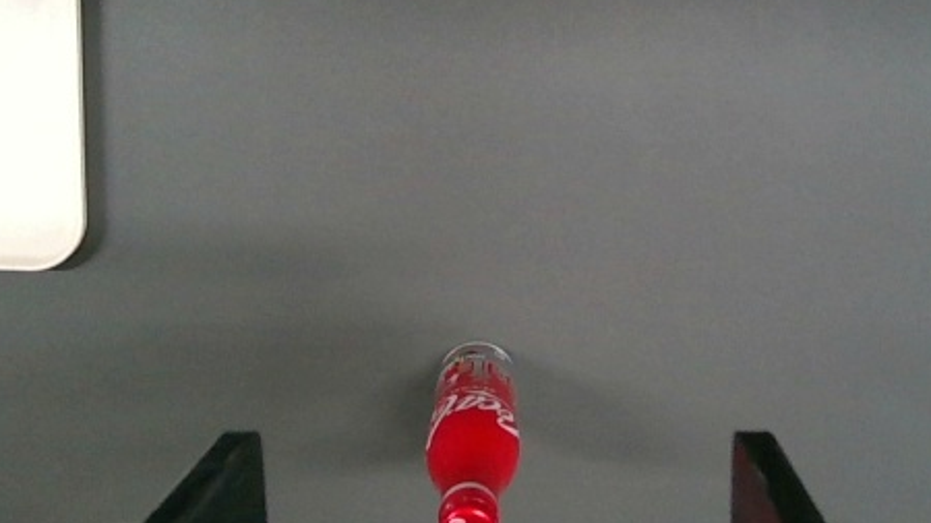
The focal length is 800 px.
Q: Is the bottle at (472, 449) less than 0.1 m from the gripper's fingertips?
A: No
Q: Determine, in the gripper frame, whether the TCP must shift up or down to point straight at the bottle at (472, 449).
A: Down
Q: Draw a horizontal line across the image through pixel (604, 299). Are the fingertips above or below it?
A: Below
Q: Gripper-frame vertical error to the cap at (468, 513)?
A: Down by 0.130 m
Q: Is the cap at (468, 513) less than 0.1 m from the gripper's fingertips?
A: No
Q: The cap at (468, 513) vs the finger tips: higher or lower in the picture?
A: Lower
